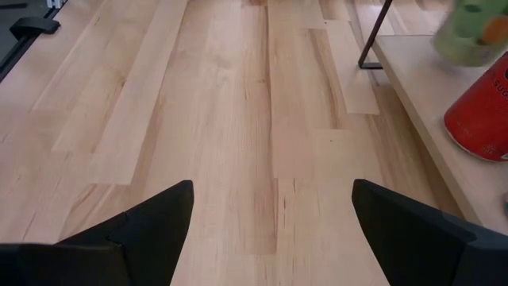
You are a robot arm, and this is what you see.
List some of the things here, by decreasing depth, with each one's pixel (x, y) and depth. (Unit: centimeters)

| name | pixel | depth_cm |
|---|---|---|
| wooden shelf | [426, 85] | 27.7 |
| green can | [475, 33] | 24.5 |
| red soda can | [477, 121] | 20.9 |

